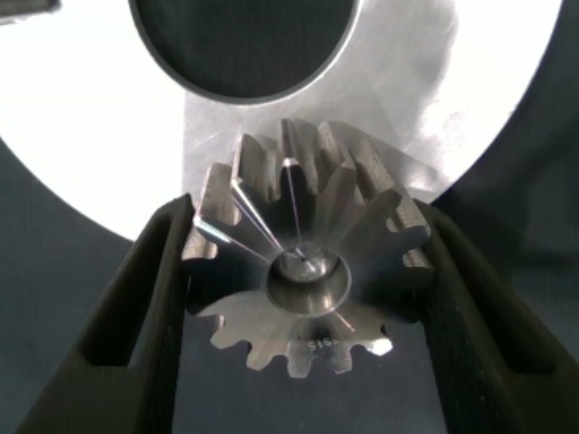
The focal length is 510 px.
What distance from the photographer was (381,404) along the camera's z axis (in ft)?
0.588

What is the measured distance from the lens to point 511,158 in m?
0.143

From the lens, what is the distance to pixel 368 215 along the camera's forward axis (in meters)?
0.098

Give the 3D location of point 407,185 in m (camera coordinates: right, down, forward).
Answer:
(0.031, -0.008, 0.139)

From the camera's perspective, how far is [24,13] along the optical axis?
0.350ft

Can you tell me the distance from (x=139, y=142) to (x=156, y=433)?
78mm

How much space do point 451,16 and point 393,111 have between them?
0.081ft

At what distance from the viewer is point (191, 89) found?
0.419ft

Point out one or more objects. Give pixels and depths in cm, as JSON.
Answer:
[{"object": "gear", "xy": [303, 270], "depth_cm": 10.8}, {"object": "round plate", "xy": [67, 106], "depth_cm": 12.6}]

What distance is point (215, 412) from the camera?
17.8 centimetres

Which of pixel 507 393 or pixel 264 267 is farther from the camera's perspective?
pixel 264 267

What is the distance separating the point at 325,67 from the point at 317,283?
55 mm

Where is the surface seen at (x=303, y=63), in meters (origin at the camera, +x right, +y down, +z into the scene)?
(0.003, -0.038, 0.128)

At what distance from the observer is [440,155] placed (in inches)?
5.38

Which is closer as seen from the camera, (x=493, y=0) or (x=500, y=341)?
(x=500, y=341)

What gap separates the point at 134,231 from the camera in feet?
0.458

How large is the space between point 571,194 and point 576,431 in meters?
0.095

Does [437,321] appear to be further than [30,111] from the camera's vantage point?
No
